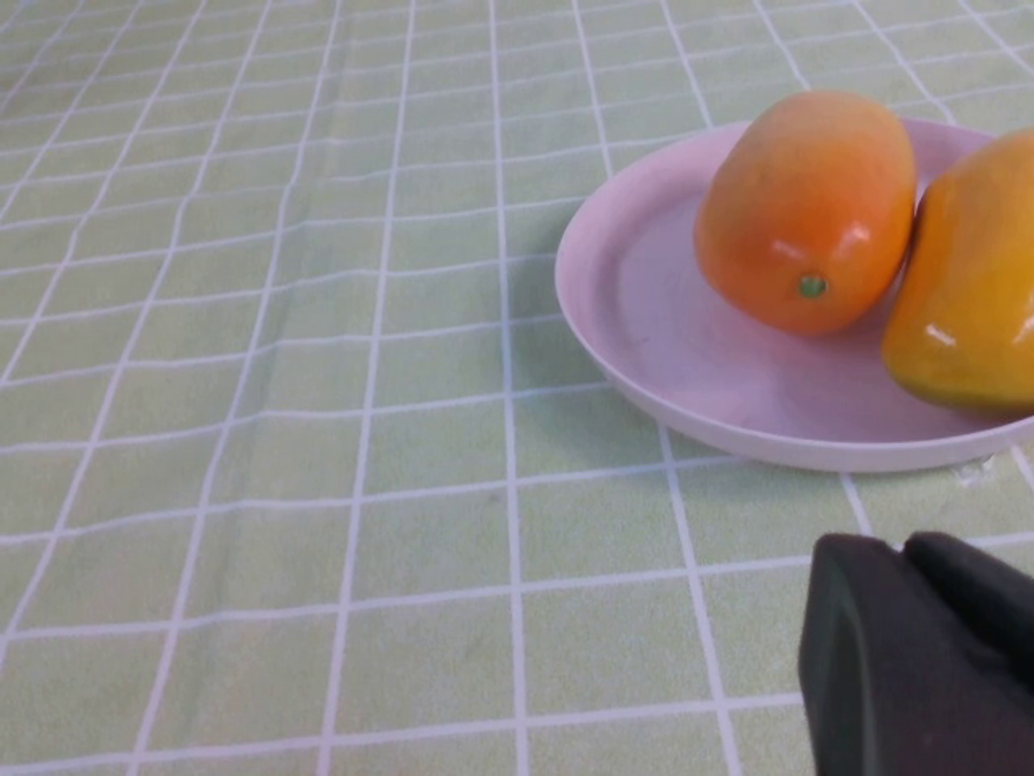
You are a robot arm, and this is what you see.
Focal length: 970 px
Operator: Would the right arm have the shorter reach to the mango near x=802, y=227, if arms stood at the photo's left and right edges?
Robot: yes
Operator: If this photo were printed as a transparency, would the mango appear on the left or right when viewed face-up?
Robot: right
